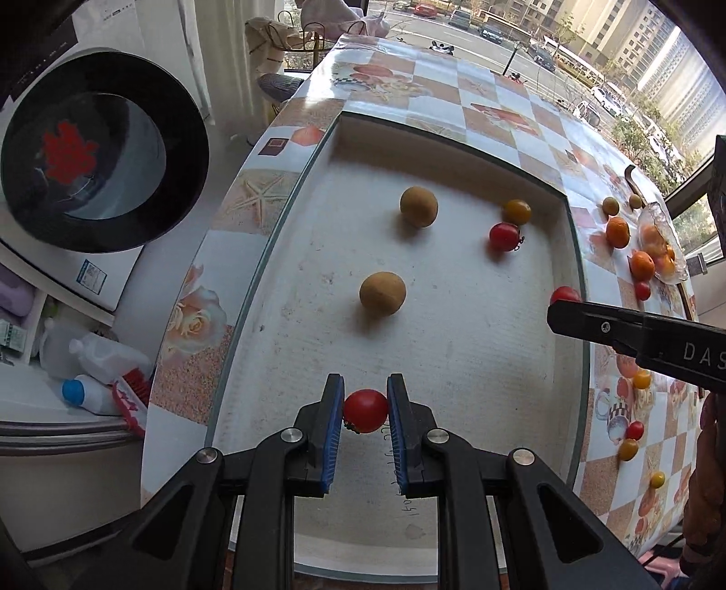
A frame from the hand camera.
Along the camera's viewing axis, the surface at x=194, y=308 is 0.156 m out.
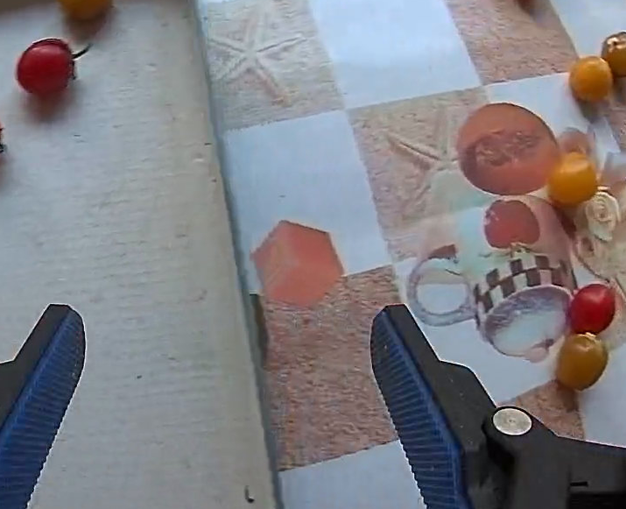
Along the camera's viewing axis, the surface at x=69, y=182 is 0.184 m out.
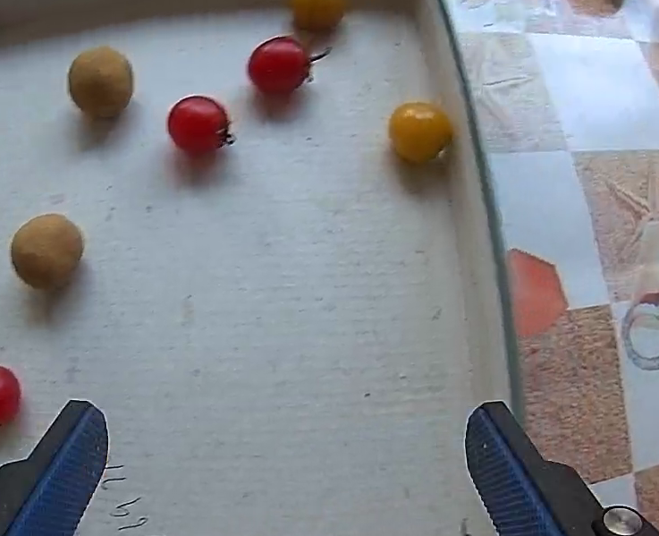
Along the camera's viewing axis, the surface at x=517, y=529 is 0.087 m out.
